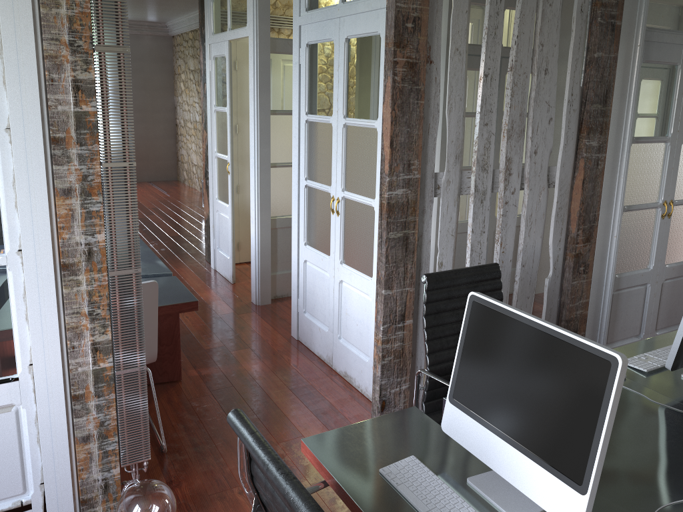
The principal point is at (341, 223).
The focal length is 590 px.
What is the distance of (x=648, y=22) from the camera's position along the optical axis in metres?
3.35

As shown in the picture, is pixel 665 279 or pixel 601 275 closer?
pixel 601 275

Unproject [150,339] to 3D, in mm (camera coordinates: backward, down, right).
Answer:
(-2744, 539, -888)

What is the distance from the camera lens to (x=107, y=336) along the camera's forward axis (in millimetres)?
2223

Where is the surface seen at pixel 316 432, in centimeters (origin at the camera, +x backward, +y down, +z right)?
(-312, 111, -13)

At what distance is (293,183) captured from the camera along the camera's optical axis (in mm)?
4098

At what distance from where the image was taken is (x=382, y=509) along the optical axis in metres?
1.48

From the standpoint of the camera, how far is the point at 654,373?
2.25 meters

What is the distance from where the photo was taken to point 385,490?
61.0 inches

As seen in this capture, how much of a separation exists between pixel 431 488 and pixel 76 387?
1396 millimetres

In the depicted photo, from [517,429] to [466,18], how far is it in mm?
1901

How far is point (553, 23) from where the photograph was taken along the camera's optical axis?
117 inches

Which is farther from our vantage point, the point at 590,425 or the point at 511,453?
the point at 511,453

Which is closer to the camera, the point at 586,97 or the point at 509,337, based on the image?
the point at 509,337

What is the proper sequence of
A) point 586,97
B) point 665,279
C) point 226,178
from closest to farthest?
point 586,97
point 665,279
point 226,178

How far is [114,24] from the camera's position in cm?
202

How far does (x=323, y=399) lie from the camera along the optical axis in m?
3.46

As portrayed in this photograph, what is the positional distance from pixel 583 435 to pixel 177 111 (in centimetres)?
1118

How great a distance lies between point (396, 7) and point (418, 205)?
865 mm

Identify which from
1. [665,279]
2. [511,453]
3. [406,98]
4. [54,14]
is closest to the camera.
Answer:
[511,453]

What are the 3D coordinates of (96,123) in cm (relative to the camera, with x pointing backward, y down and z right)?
(-206, -35, -86)

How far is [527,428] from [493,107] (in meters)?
1.81

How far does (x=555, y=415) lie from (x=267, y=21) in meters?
3.87
